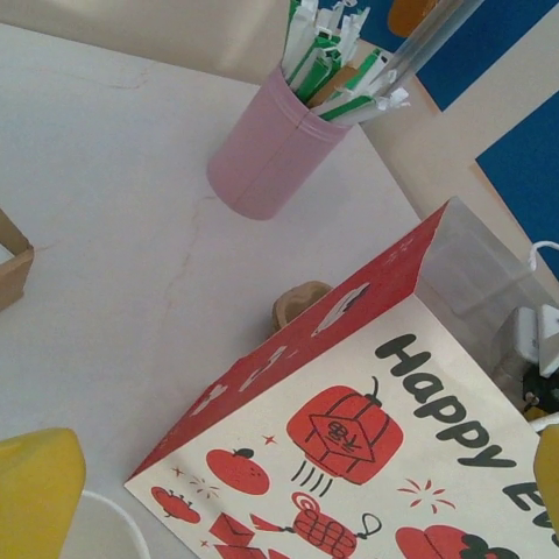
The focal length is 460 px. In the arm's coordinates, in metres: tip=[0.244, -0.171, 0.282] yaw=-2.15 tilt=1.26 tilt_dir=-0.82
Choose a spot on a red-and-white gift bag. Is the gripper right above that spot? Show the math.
Red-and-white gift bag: pixel (359, 439)
Going straight down, the gripper lands: below the image
Gap right in the image ≈ 0.081 m
Gap up in the image ≈ 0.047 m
Image right, in the arm's axes = (cos(yaw), sin(yaw)) = (cos(-2.15), sin(-2.15)) = (-0.547, -0.837)
Image up, in the arm's axes = (-sin(yaw), cos(yaw)) = (0.837, -0.547)
Move = gap right × image right + gap up × image up = 0.081 × (-0.547, -0.837) + 0.047 × (0.837, -0.547) = (-0.005, -0.094) m
Target = tip + move = (0.244, -0.171) + (-0.005, -0.094) = (0.239, -0.265) m
Length of the move = √((-0.005)² + (-0.094)²) = 0.094 m
Lined up (within 0.02 m)? 0.094 ≥ 0.02, so no
